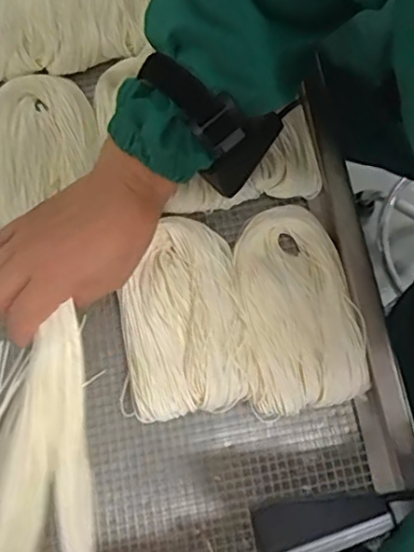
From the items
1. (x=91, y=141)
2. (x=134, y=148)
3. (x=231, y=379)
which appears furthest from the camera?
(x=91, y=141)

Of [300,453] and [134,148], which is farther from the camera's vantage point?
[300,453]

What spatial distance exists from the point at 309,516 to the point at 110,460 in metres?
0.172

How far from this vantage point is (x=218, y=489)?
0.453 m

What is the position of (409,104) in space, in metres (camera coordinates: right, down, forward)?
(0.132, -0.112, 0.379)

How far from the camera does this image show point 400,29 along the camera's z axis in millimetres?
345

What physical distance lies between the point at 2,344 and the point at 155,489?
153 mm

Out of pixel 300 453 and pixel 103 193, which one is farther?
pixel 300 453

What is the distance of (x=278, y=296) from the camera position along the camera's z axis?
456mm

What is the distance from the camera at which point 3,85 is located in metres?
0.495

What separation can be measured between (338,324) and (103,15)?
32.8 centimetres

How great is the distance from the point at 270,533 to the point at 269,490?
11.6 cm

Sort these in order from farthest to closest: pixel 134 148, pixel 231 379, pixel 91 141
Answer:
pixel 91 141, pixel 231 379, pixel 134 148

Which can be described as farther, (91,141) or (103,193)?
(91,141)

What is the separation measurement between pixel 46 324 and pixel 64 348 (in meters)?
0.021

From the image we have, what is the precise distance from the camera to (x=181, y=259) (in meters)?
0.465

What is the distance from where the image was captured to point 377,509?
13.19 inches

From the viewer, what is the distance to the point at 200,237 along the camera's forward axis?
46.9 cm

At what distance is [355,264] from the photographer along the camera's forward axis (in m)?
0.465

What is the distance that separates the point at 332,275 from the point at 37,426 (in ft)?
0.752

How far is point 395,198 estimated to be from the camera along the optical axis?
3.365 feet

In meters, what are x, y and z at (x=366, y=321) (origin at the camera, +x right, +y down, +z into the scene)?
(0.118, 0.031, 0.452)

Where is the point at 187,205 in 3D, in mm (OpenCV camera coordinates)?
(-15, -58, 476)
